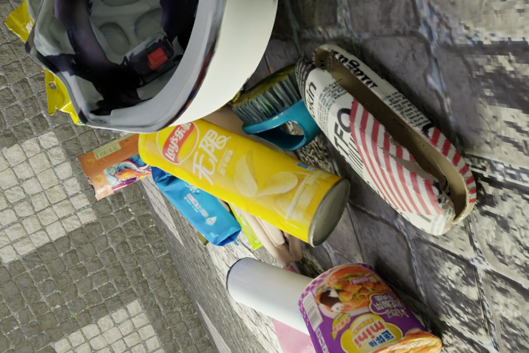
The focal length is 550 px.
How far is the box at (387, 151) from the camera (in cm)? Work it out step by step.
Edges: (302, 57), (464, 218)
Physical size across the view ≈ 15.8 cm
Size in the image = √((464 − 302)² + (218 − 57)²) = 228 px
Depth = focal length × physical size ÷ size in the image = 550 × 15.8 ÷ 228 = 38.1 cm
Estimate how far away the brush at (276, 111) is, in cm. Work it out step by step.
Edges: (262, 79), (297, 149)
Physical size across the view ≈ 7.4 cm
Size in the image = √((297 − 262)² + (149 − 79)²) = 78 px
Depth = focal length × physical size ÷ size in the image = 550 × 7.4 ÷ 78 = 52.2 cm
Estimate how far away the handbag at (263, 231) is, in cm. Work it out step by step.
Edges: (228, 106), (290, 264)
Physical size across the view ≈ 22.2 cm
Size in the image = √((290 − 228)² + (264 − 106)²) = 170 px
Depth = focal length × physical size ÷ size in the image = 550 × 22.2 ÷ 170 = 71.8 cm
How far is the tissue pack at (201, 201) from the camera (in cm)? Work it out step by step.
Edges: (154, 167), (227, 244)
Physical size across the view ≈ 14.4 cm
Size in the image = √((227 − 154)² + (244 − 167)²) = 106 px
Depth = focal length × physical size ÷ size in the image = 550 × 14.4 ÷ 106 = 74.7 cm
